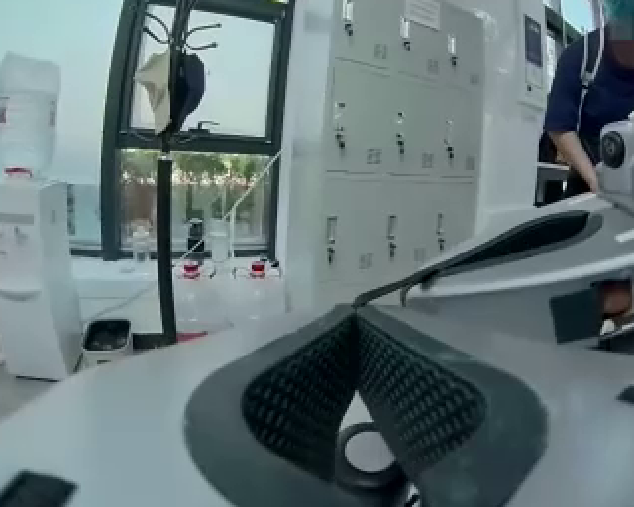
Q1. In this photo, does the coat rack @ x=169, y=173 lie less than 0.68m from the point the shot was taken from?
A1. no

Q2. Report the depth value at the spot at x=438, y=193. Use metres. Number only.
A2. 1.28

Q3. Find the real distance, not the image one, between the spot at x=189, y=151 and the coat rack @ x=169, y=173. Use metres. Number only.
A3. 0.72

Q4. What is the depth value of the spot at x=181, y=52? Use metres. Number only.
A4. 0.77

Q5. From the camera's viewpoint, is the spot at x=78, y=177 closer in than the spot at x=349, y=189?
A5. no

Q6. Tell me how far into the scene the spot at x=189, y=151 sits, measured from the camera. Use metres. Number only.
A6. 1.52

